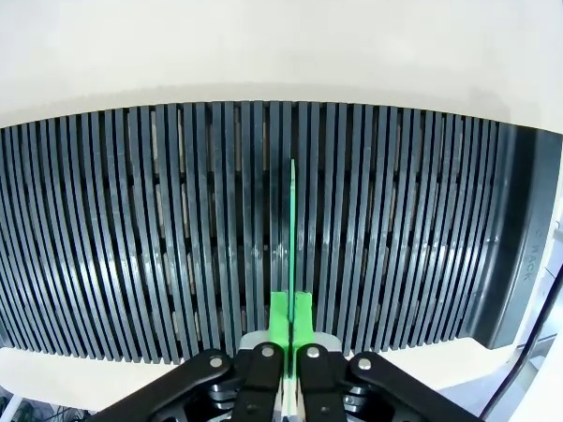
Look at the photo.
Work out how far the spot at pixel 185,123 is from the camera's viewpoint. 7.0 inches
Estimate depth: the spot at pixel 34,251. 7.3 inches
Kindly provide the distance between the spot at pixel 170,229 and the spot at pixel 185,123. 2.5 inches
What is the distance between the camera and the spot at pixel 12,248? 7.3 inches
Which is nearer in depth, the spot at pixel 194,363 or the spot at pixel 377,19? the spot at pixel 194,363
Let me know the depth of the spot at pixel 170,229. 7.6 inches
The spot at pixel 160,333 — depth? 8.4 inches
